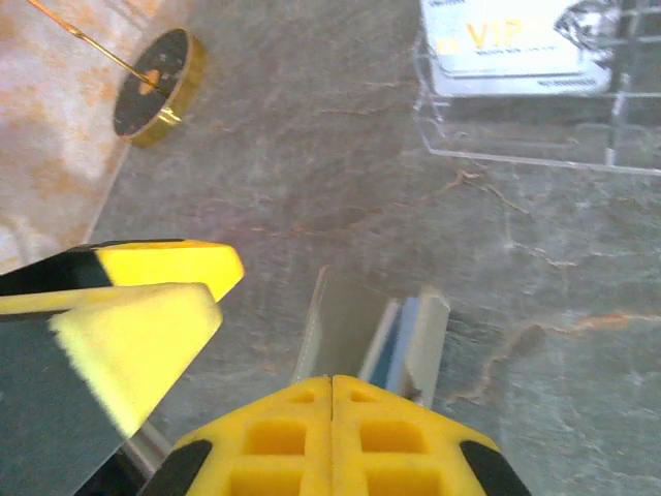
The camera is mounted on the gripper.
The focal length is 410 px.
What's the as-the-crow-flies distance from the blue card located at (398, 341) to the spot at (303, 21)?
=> About 13.5 inches.
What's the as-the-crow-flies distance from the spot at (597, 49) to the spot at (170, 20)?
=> About 22.4 inches.
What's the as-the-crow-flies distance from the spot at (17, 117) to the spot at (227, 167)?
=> About 13.0 inches.
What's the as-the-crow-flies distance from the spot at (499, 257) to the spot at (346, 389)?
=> About 6.2 inches.
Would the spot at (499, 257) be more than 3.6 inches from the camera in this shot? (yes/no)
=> Yes.
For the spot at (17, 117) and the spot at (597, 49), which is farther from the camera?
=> The spot at (17, 117).
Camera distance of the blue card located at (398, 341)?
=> About 6.1 inches.
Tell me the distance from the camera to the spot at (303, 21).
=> About 15.0 inches.
